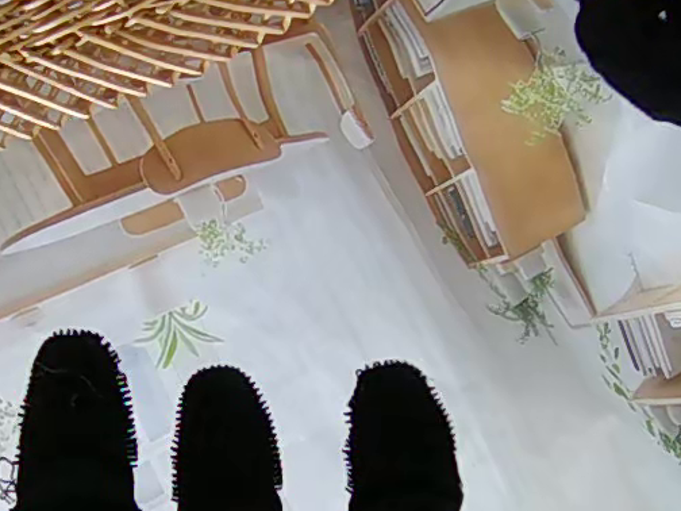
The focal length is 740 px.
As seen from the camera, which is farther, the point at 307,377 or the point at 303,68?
the point at 303,68

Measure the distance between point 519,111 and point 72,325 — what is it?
73.8 centimetres

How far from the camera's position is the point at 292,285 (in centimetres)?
79.6

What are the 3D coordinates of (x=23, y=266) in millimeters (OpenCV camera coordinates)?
(-294, 10, 661)

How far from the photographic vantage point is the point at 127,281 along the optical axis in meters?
0.702

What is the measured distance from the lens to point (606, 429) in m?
1.068

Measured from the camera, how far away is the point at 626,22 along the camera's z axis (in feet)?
1.077

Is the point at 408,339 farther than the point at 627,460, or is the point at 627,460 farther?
the point at 627,460

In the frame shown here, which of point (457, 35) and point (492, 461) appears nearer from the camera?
point (492, 461)

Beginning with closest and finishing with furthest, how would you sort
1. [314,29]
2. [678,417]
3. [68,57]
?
1. [68,57]
2. [314,29]
3. [678,417]

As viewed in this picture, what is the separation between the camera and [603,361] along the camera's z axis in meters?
1.128

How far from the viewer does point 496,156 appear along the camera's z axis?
3.643ft

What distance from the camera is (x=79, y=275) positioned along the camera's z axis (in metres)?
0.682

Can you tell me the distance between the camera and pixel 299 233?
82.4 centimetres

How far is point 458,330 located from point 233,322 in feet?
1.026

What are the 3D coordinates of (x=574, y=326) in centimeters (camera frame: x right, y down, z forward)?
(33.6, 10.7, 111.7)

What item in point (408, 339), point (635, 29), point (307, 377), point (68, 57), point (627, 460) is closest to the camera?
point (635, 29)

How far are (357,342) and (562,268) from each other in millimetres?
458

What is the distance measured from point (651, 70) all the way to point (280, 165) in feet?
1.829

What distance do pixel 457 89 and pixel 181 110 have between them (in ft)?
1.492

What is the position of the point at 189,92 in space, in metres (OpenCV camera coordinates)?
(-0.163, -0.171, 0.799)

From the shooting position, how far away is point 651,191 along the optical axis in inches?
47.79

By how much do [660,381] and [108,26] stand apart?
3.499 feet
